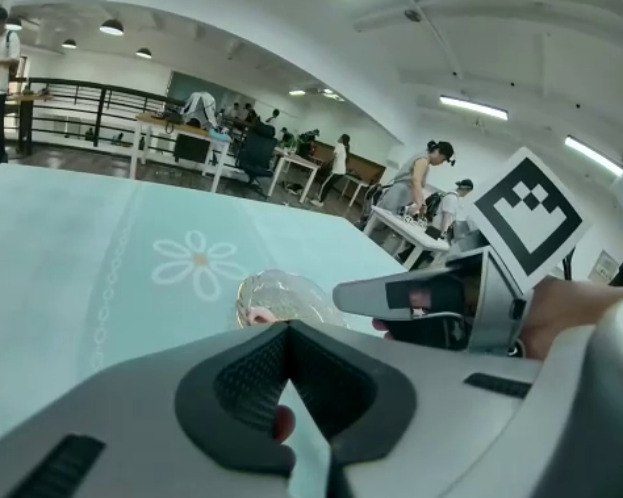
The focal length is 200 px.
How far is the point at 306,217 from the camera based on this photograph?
2.157 feet

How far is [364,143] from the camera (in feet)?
16.086

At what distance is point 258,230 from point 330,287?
0.670 ft

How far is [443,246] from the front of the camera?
5.434ft

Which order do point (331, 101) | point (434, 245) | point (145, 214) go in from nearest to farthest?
point (145, 214)
point (434, 245)
point (331, 101)

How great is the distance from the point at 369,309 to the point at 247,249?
276 mm

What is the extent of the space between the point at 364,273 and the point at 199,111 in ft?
7.046

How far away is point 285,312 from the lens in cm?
28.2

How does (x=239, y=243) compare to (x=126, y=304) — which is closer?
(x=126, y=304)

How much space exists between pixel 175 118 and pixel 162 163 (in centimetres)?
113.9

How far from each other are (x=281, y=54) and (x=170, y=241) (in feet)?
10.752

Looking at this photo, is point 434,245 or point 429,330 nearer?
point 429,330

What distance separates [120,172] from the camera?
1465 millimetres

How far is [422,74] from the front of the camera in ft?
9.092

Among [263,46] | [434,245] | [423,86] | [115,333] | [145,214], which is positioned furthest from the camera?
[423,86]

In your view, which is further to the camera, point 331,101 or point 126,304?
point 331,101

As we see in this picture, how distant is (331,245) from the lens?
56.2 cm

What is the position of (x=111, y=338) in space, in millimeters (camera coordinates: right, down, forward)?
(-191, 96, 130)

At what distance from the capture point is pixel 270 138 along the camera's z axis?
265.1 cm

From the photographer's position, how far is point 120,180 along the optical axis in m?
0.321

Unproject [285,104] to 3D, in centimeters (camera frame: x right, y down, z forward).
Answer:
(-62.3, -406.8, 470.2)

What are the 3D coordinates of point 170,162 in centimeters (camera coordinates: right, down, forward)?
(-195.1, -119.2, 217.2)

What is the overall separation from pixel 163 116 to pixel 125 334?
216.2cm
